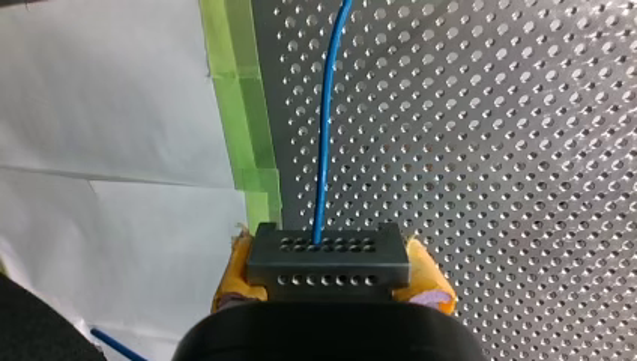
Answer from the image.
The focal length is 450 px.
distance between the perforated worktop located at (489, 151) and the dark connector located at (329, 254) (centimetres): 33.8
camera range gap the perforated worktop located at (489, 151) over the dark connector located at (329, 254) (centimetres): 29.7
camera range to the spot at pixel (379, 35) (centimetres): 39.5
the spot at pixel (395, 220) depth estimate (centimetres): 46.3
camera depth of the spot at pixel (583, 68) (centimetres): 37.2
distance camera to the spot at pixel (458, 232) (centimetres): 45.7
